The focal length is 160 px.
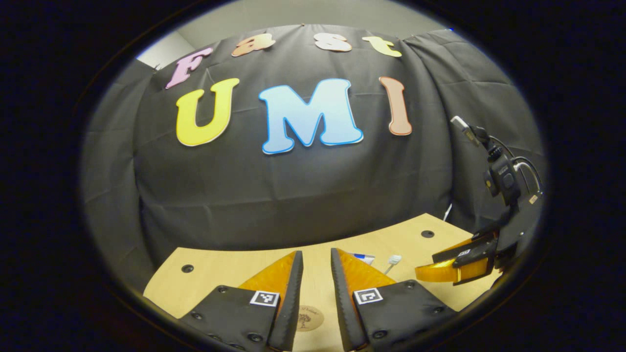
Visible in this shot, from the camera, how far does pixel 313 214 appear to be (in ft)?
2.23

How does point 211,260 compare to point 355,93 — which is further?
point 355,93

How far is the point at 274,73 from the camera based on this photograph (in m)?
0.54

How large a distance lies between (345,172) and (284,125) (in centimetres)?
34.6

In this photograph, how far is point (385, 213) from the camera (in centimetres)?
75.3

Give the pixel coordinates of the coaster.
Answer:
(309, 318)

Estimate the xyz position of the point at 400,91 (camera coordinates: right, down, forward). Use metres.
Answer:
(0.512, -0.578, 0.658)

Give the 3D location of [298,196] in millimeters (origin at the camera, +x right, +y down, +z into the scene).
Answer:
(-57, 79, 656)

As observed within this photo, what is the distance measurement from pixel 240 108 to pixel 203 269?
0.76 metres

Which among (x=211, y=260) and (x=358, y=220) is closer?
(x=211, y=260)

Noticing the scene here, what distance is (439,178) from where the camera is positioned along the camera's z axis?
0.81m

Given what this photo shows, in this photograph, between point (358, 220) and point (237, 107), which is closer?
point (237, 107)

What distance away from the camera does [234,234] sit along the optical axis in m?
0.63

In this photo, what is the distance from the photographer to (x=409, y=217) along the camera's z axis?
0.80 metres

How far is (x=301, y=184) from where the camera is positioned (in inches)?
25.59

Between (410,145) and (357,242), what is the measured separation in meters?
0.63

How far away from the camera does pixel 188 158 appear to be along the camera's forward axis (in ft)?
1.76

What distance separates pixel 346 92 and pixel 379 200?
618 mm
